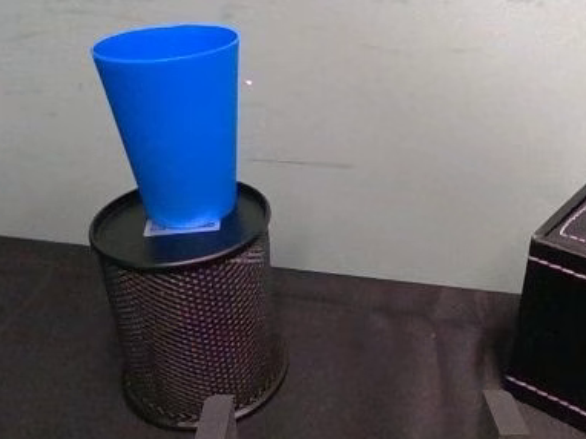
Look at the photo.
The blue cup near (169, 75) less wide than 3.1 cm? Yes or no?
No
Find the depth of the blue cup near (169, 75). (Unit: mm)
Roughly 235 mm
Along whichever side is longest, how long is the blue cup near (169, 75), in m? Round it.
Roughly 0.09 m
